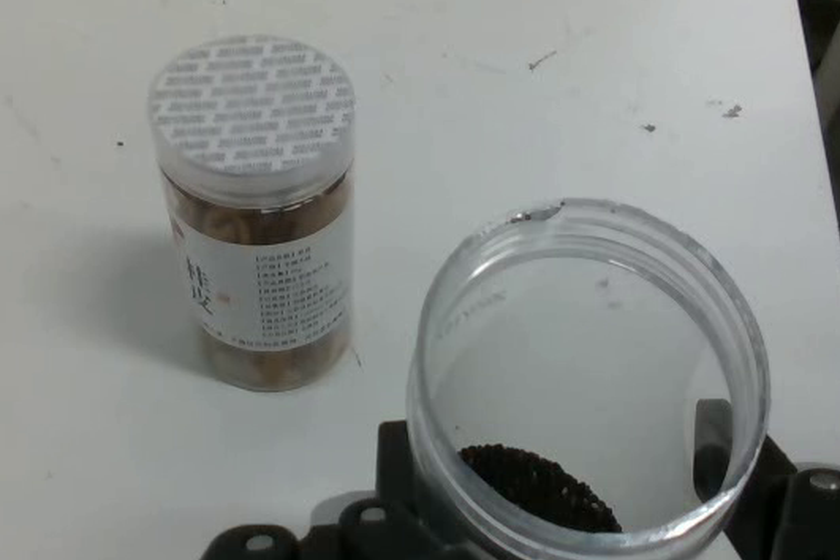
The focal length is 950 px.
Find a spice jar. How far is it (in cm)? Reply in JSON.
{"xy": [252, 114], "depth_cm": 29.2}
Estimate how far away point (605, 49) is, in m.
0.509
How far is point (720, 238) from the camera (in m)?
0.434
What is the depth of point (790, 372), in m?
0.392
